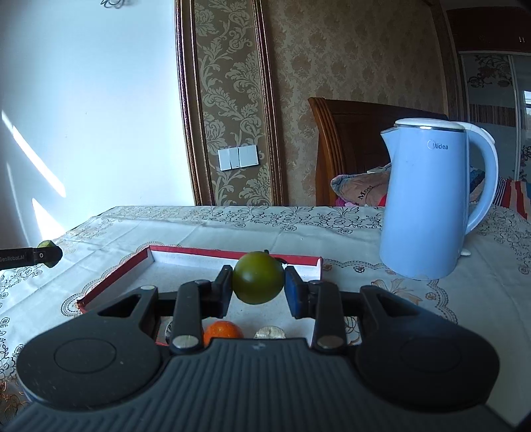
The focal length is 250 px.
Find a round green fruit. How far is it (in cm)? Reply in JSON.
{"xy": [257, 275], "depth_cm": 12.8}
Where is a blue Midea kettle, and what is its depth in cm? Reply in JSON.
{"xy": [426, 219], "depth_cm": 29.2}
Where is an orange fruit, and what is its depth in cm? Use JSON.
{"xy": [222, 329], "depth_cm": 23.6}
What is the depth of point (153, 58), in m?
0.831
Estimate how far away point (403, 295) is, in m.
0.281
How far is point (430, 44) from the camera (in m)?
1.581
